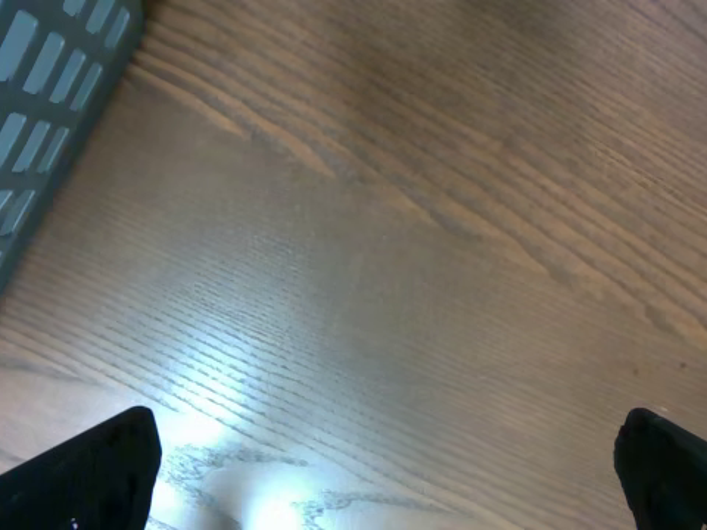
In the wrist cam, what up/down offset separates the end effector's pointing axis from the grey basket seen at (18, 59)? Up by 6.3 cm.
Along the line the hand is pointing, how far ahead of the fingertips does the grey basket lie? 12.6 cm.
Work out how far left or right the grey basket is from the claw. Left by 14.1 cm.
